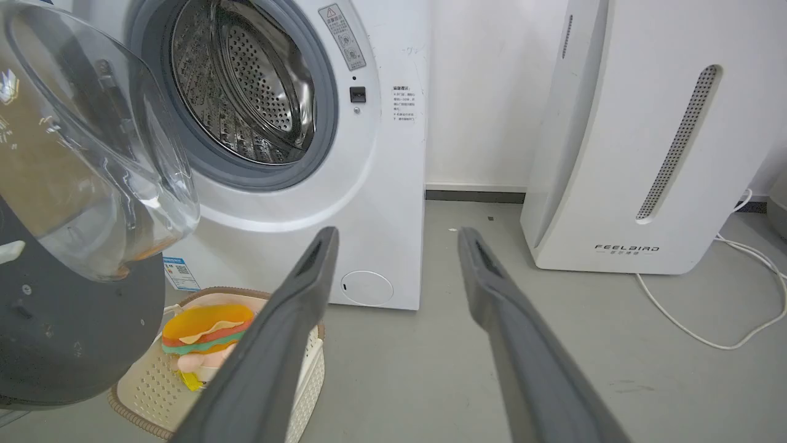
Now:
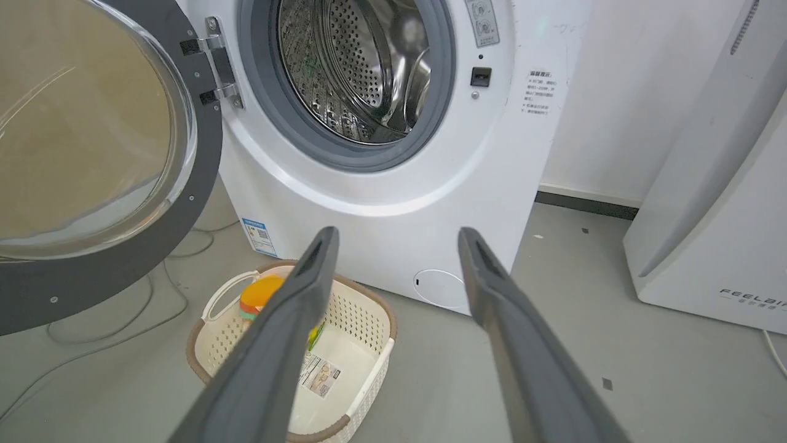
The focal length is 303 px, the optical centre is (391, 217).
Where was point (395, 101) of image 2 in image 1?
[305, 124]
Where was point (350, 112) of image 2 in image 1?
[262, 138]
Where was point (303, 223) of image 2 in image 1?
[225, 251]
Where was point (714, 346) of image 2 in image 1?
[601, 294]
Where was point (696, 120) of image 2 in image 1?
[549, 114]
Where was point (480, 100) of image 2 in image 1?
[362, 114]
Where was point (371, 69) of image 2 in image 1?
[277, 96]
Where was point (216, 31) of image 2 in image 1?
[108, 72]
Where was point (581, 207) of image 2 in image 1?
[486, 199]
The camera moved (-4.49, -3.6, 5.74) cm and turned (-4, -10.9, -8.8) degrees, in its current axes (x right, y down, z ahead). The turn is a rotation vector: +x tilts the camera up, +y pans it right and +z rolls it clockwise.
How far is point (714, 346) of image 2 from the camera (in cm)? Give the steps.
In image 1: (601, 294)
Lens distortion: too large to triangulate
Depth by eye ≈ 57.7 cm
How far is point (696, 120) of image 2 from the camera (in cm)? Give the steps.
In image 1: (549, 114)
Lens distortion: too large to triangulate
Depth by eye ≈ 54.6 cm
